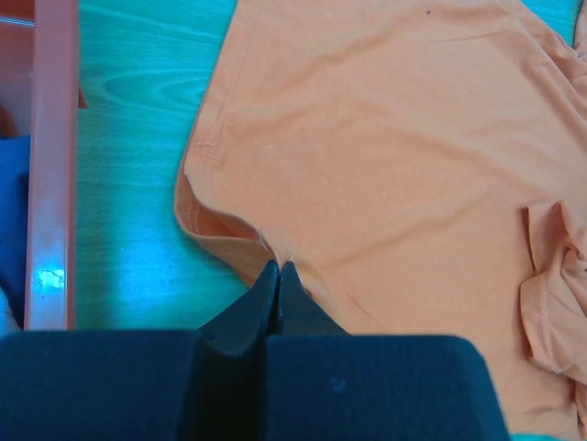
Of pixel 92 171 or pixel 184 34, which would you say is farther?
pixel 184 34

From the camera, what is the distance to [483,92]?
341 millimetres

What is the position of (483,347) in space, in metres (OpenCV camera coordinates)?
(0.147, 0.096, 0.278)

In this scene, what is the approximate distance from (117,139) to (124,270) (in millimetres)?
80

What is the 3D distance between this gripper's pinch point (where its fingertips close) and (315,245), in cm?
9.7

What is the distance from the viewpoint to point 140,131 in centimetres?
22.4

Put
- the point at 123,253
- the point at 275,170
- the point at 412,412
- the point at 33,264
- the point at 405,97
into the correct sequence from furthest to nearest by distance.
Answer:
1. the point at 405,97
2. the point at 275,170
3. the point at 123,253
4. the point at 33,264
5. the point at 412,412

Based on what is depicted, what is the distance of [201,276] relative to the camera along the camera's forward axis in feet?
0.713

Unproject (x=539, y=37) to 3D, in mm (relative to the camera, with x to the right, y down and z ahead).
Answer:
(263, -202, 383)

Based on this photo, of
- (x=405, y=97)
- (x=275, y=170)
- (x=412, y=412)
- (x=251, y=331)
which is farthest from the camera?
(x=405, y=97)

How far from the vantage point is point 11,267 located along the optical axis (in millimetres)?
142

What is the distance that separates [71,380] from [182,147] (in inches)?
8.50

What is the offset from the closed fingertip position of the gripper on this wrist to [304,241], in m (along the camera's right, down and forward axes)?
(0.012, -0.008, 0.093)

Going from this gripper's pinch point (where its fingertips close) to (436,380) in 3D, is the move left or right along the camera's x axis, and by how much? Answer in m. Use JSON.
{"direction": "right", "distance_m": 0.019}

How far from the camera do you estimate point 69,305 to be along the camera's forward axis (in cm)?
12.6

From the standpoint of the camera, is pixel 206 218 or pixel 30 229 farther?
pixel 206 218

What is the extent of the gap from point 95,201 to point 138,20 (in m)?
0.128

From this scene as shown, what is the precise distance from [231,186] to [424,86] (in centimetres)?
20.1

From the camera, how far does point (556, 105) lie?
1.224 feet

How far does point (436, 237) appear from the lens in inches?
11.15

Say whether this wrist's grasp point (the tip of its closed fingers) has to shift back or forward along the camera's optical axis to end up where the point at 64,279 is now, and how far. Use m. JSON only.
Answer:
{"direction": "back", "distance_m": 0.023}

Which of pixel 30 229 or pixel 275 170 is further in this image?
pixel 275 170

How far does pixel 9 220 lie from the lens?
5.58 inches

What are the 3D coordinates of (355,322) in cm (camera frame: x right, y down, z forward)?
(4.0, 6.6, 24.1)

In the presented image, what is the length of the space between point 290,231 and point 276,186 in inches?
1.29

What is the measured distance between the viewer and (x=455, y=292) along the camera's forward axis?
0.279 metres

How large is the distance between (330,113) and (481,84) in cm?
17.4
